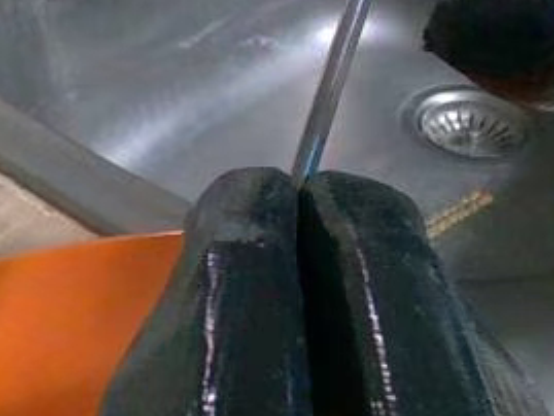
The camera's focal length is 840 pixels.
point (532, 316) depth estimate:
26 centimeters
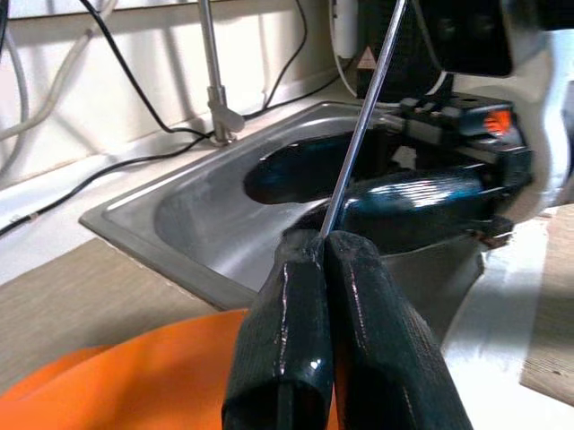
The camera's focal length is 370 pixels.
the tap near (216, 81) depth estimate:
56 centimeters
